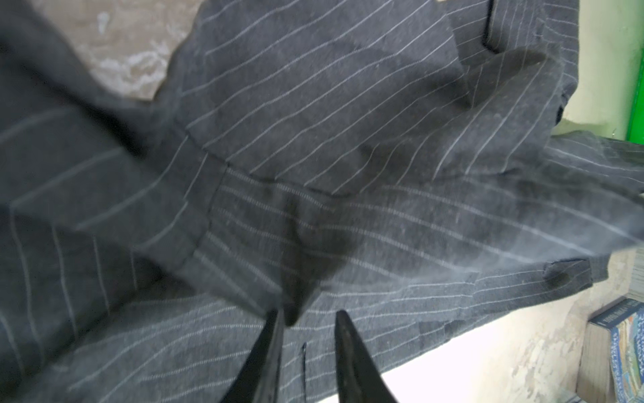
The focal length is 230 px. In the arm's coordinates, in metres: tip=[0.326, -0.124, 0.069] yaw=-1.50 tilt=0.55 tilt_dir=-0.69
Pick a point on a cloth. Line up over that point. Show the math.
Cloth: pixel (338, 165)
Going straight down, the gripper lands at: (283, 289)
Error right in the image: about 0.036 m
Error up in the image: about 0.064 m
Image right, in the arm's axes = (cos(yaw), sin(yaw)) = (cos(-1.50), sin(-1.50)) = (0.071, -0.997)
Image up, in the arm's axes = (-sin(yaw), cos(yaw)) = (0.997, 0.071)
Move = error right * image right + error up * image up = 0.036 * (0.071, -0.997) + 0.064 * (0.997, 0.071) = (0.066, -0.031) m
Goal = tip + move = (0.326, -0.124) + (0.066, -0.031) = (0.392, -0.155) m
Length of the move = sqrt(0.066^2 + (-0.031)^2) = 0.073 m
Lined up before the move (within 0.02 m)? 0.073 >= 0.02, so no
